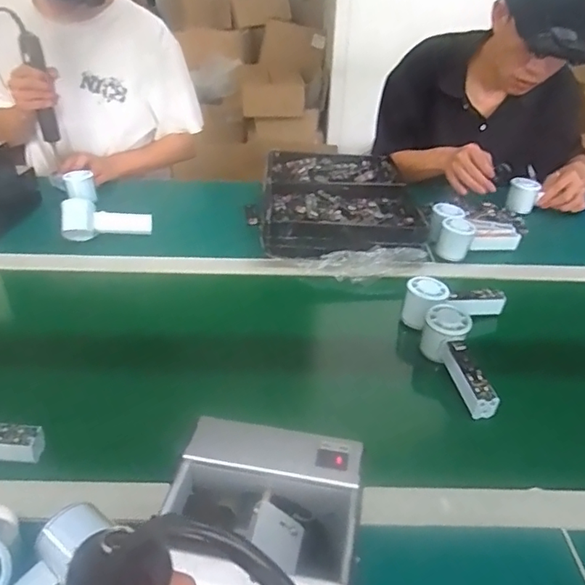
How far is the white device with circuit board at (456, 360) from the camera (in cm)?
62.8
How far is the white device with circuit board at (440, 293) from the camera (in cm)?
73.8
